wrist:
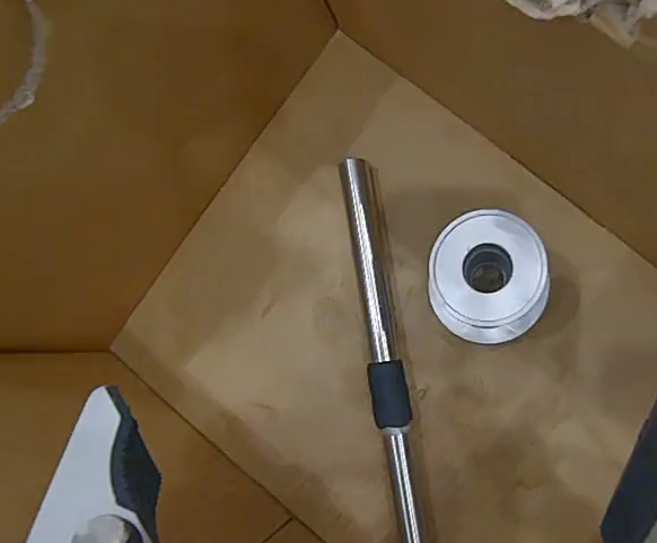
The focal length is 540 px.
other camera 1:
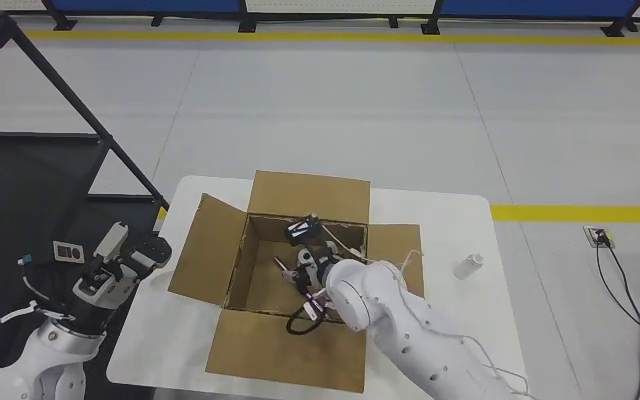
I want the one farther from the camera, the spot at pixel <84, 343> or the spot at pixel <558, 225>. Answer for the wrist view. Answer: The spot at pixel <84, 343> is deeper.
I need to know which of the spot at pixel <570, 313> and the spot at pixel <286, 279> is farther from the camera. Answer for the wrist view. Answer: I'd go with the spot at pixel <286, 279>.
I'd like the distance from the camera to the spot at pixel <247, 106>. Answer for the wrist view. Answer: I'd say 0.293 m.
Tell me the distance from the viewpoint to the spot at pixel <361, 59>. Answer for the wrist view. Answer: Roughly 0.303 m from the viewpoint.
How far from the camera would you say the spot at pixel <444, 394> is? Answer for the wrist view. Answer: The spot at pixel <444, 394> sits about 0.278 m away.
